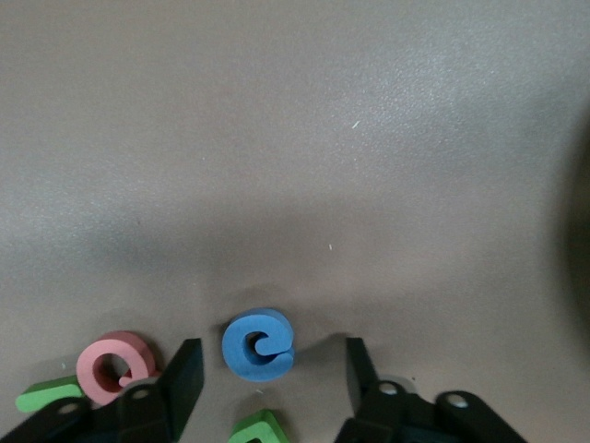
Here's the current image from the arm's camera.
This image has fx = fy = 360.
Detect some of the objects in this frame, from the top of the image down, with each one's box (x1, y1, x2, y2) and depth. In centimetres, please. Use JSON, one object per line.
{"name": "blue foam letter", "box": [222, 308, 295, 382], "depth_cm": 15.5}
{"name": "pink foam letter", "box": [77, 331, 157, 405], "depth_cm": 15.9}
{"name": "green foam letter", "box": [16, 376, 84, 413], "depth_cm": 16.2}

